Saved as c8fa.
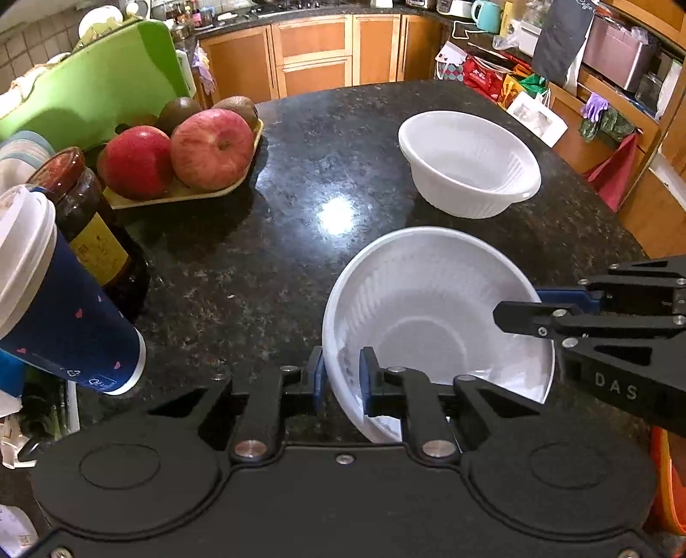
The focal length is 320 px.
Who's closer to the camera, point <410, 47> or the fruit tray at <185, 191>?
The fruit tray at <185, 191> is closer to the camera.
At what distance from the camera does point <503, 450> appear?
I'd estimate 5.5 centimetres.
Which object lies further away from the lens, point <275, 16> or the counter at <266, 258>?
Farther: point <275, 16>
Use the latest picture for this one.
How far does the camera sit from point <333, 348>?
It's roughly 14.5 centimetres from the lens.
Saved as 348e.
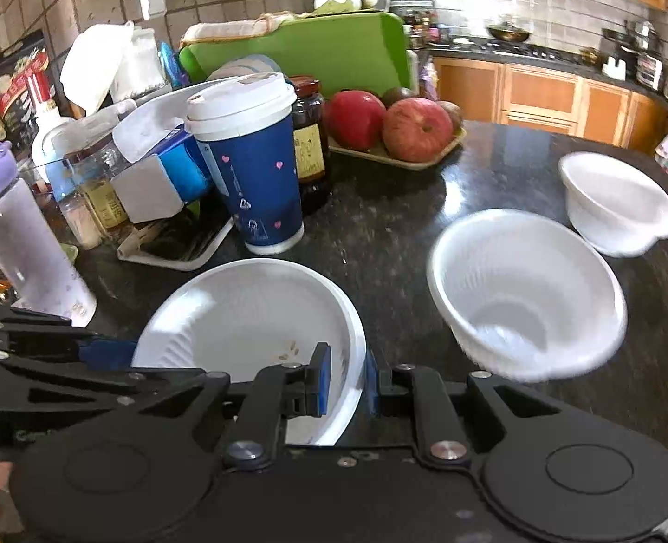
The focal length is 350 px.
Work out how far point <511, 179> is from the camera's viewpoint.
Depth: 36.4 centimetres.
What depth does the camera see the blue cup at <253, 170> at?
25.1 centimetres, roughly.
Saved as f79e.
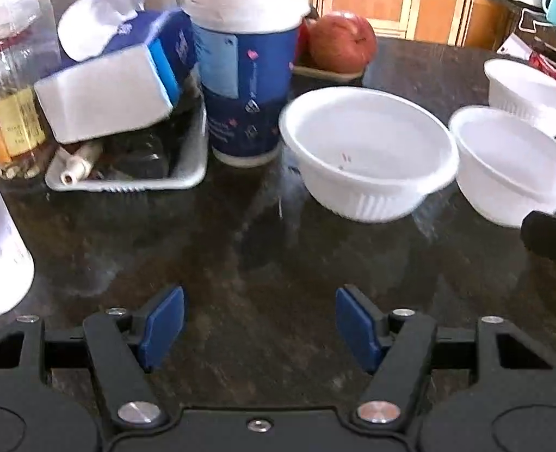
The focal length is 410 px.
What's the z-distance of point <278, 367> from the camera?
Looks like 21.5 centimetres.
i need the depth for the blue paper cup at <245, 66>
I'd say 26.6 centimetres.
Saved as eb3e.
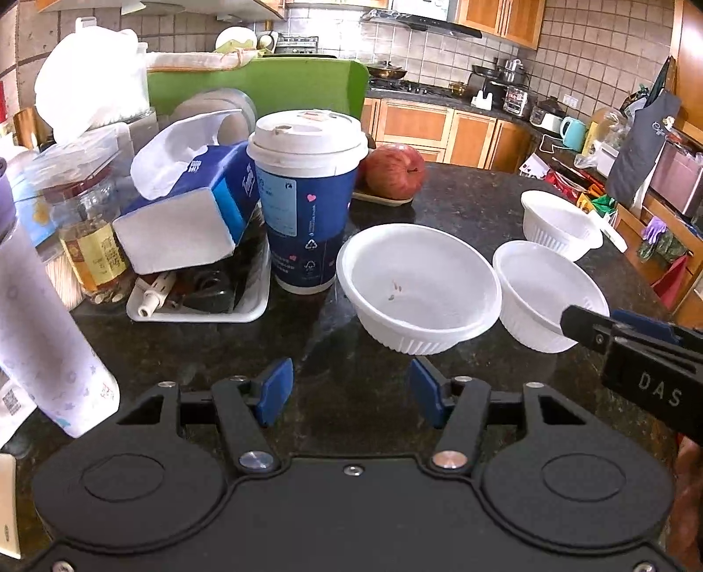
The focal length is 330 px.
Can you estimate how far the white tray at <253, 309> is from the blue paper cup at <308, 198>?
They're about 9.6 centimetres apart.
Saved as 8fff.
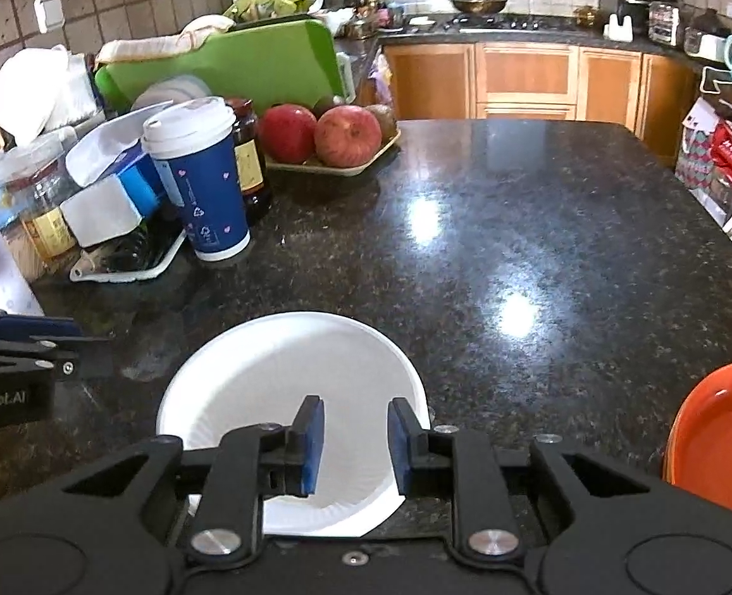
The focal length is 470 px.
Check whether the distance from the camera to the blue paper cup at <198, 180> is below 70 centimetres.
yes
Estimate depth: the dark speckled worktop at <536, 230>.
The depth is 44.5 centimetres.
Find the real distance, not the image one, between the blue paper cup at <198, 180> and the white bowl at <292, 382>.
23.7 centimetres or so.
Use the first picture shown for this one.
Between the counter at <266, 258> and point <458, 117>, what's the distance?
About 23.1 centimetres.
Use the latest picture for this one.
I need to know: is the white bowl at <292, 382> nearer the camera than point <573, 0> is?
yes
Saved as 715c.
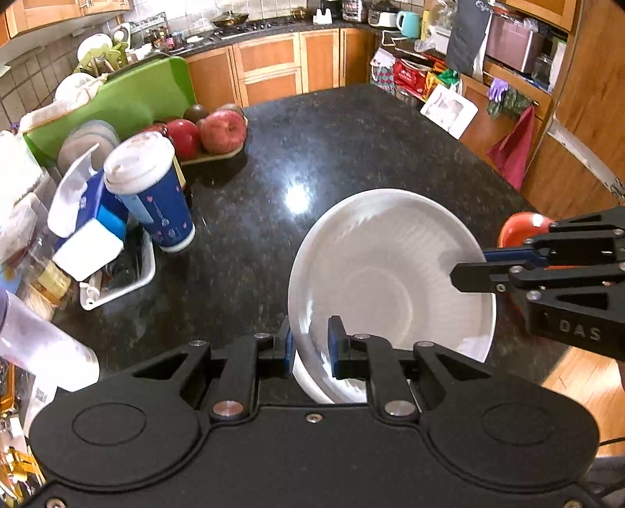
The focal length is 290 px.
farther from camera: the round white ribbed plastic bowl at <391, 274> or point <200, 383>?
The round white ribbed plastic bowl at <391, 274> is further.
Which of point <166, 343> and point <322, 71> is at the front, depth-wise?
Point <166, 343> is nearer.
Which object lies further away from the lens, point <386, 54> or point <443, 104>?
Probably point <386, 54>.
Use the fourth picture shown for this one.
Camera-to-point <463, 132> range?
Roughly 241.1 centimetres.
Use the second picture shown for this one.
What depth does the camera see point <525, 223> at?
Its depth is about 22.1 centimetres.
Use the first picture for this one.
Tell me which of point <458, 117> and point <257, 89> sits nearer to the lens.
Point <458, 117> is the nearer one.
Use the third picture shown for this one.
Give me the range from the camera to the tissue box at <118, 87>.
Its depth is about 26.4 centimetres.
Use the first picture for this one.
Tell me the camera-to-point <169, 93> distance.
It's about 34.2 centimetres away.
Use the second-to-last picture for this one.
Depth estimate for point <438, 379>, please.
Looks like 31.9 centimetres.
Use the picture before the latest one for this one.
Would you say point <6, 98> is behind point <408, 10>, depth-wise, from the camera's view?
no
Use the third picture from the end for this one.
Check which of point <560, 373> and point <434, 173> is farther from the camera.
It would be point <434, 173>.
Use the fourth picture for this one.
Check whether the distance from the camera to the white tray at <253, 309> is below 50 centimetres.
yes
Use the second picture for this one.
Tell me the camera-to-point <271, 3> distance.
About 118.4 centimetres.
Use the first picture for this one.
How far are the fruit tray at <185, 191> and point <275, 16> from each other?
Estimated: 217.6 centimetres.
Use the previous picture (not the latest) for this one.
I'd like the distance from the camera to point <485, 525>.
I'd say 6.0 centimetres.
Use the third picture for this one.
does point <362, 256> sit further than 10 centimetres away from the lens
yes
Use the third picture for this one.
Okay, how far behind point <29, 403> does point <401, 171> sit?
Roughly 26.2 centimetres farther from the camera.
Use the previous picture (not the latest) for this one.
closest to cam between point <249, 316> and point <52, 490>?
point <52, 490>
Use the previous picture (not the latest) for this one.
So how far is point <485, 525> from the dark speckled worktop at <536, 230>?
My estimate is 42.6 centimetres.
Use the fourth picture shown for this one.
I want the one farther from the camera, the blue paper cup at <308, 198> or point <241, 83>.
Point <241, 83> is farther.
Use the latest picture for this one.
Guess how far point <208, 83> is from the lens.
I'd estimate 207.1 centimetres.
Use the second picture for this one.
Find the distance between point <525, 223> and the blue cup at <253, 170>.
Roughly 20.6 centimetres.
